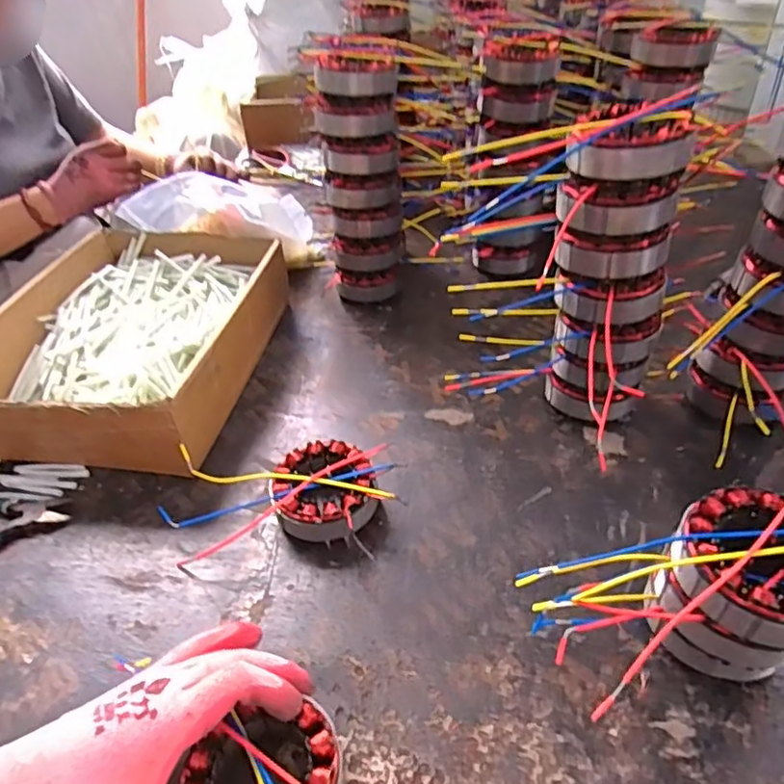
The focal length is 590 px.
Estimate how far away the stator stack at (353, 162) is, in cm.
69.8
